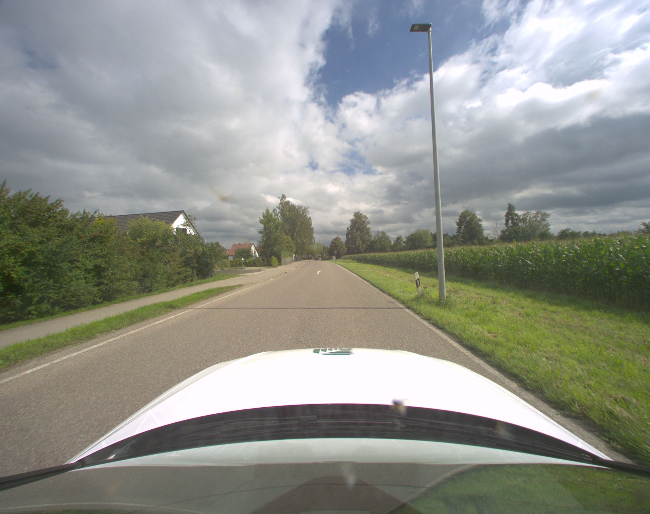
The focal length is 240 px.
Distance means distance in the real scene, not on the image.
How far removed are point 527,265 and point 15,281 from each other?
65.6ft

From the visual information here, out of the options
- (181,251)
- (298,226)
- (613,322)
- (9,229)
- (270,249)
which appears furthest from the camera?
(298,226)

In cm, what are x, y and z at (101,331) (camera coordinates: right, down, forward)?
(-494, 162, 526)

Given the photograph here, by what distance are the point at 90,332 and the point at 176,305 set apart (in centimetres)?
262

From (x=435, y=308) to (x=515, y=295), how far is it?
4.50m

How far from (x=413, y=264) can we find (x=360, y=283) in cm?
1272

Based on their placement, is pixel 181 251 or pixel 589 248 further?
pixel 181 251

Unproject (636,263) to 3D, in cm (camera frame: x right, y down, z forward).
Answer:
(866, 22, 687)

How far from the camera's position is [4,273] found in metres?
8.30

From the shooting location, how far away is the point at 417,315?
6234 mm

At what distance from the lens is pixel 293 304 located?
7856mm

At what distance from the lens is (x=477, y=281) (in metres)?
13.7

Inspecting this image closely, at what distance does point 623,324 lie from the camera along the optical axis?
207 inches

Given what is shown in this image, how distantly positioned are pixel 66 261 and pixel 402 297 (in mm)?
12849

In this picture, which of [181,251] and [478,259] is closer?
[478,259]

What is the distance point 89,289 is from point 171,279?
653 centimetres

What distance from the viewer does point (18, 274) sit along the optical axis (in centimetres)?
851

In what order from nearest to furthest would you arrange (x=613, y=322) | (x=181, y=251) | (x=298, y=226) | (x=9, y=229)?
1. (x=613, y=322)
2. (x=9, y=229)
3. (x=181, y=251)
4. (x=298, y=226)

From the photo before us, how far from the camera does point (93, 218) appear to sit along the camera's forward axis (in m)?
11.7

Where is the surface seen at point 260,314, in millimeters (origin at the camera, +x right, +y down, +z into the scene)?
(-1889, 1573, 6633)

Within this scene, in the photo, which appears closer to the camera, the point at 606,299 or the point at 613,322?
the point at 613,322

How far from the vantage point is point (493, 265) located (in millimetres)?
12813

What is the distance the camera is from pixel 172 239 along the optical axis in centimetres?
2027
